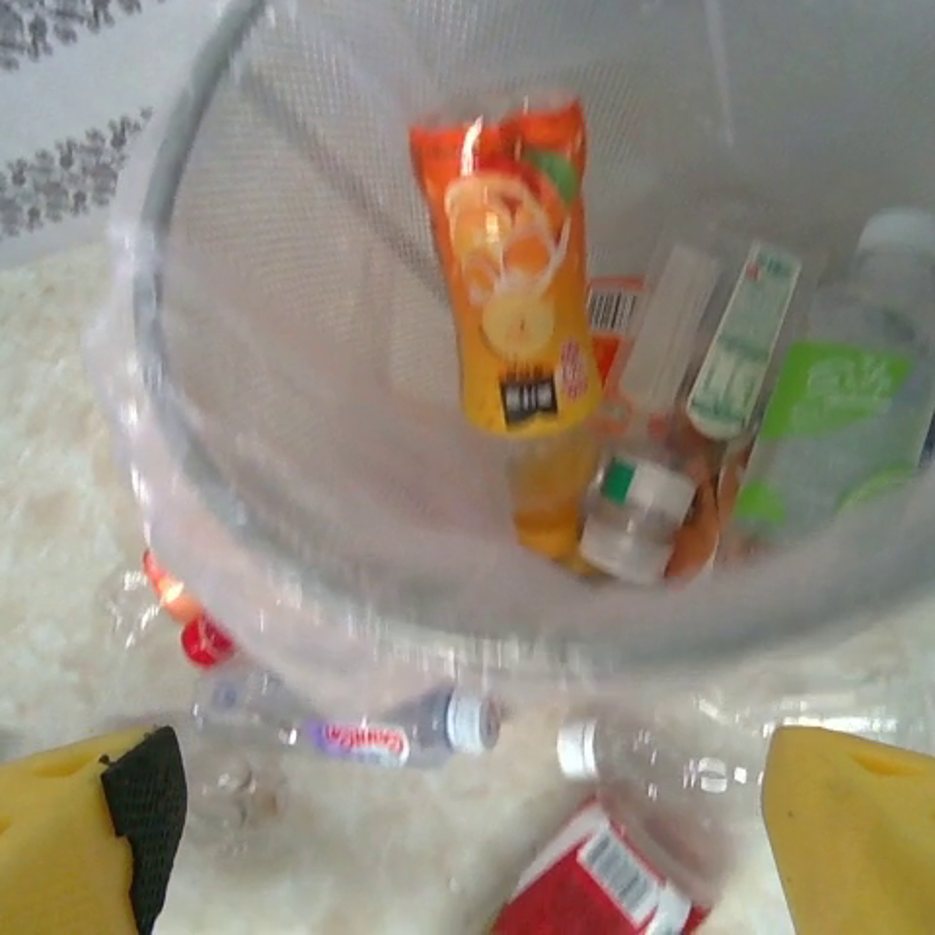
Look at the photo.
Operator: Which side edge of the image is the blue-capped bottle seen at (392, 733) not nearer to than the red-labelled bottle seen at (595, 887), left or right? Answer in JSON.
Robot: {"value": "right"}
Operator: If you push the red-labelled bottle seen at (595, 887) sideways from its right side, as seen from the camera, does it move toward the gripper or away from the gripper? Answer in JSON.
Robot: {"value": "toward the gripper"}
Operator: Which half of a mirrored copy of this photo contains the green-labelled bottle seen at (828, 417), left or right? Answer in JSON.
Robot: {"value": "left"}
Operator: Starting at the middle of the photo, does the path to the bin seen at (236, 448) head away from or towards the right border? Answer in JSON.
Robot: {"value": "away from"}
